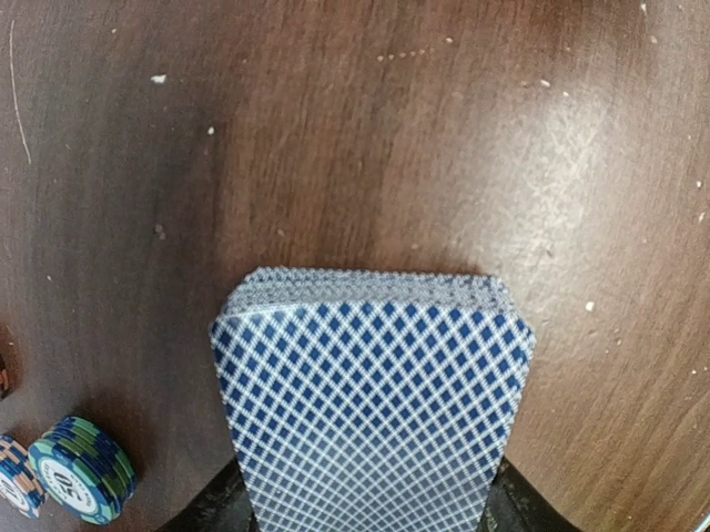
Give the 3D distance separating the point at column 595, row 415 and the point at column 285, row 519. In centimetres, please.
roughly 9.6 centimetres
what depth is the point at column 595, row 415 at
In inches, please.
3.9 inches from the camera.
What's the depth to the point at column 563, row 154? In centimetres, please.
7.8 centimetres from the camera.
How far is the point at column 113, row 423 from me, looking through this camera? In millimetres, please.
About 105 millimetres.
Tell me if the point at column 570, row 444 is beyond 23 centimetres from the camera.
No
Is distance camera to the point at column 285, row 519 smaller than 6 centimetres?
No
